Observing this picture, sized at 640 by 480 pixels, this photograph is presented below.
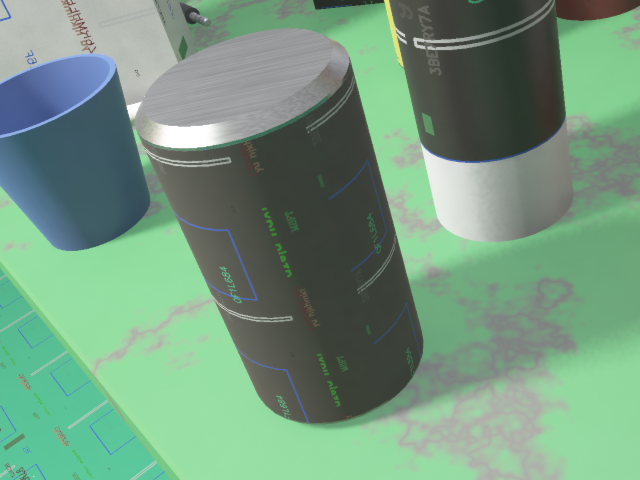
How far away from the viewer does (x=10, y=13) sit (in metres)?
0.499

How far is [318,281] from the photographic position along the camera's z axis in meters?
0.239

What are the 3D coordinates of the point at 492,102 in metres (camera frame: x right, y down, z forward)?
(0.064, -0.051, 0.295)

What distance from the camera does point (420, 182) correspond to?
384mm

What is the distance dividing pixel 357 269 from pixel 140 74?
33.1 centimetres

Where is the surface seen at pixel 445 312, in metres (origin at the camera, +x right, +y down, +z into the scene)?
(0.049, 0.028, 0.309)

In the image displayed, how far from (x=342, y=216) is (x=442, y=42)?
0.090 m

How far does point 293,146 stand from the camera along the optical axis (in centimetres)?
21.4

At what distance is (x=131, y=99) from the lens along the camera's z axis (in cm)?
53.6

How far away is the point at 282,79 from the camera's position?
222 millimetres

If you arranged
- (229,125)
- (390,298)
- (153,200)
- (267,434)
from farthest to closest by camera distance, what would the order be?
(153,200)
(267,434)
(390,298)
(229,125)

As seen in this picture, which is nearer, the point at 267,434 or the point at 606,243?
the point at 267,434

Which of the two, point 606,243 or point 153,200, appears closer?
point 606,243

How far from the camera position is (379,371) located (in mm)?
267

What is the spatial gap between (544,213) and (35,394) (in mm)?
1222

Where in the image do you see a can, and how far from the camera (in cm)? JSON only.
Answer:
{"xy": [288, 219], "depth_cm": 22.5}

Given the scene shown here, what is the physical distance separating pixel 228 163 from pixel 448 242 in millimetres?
154

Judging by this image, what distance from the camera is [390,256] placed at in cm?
25.7
